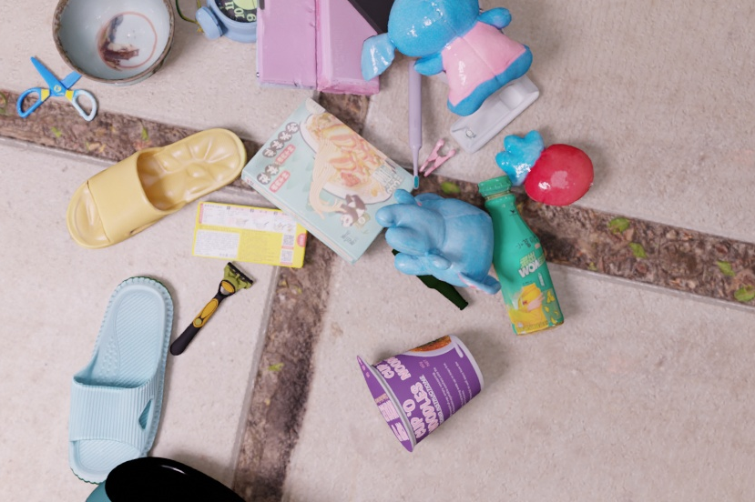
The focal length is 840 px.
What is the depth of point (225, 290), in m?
1.115
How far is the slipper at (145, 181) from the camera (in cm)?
111.8
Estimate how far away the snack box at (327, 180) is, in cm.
112.3
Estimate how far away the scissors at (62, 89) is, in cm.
116.7
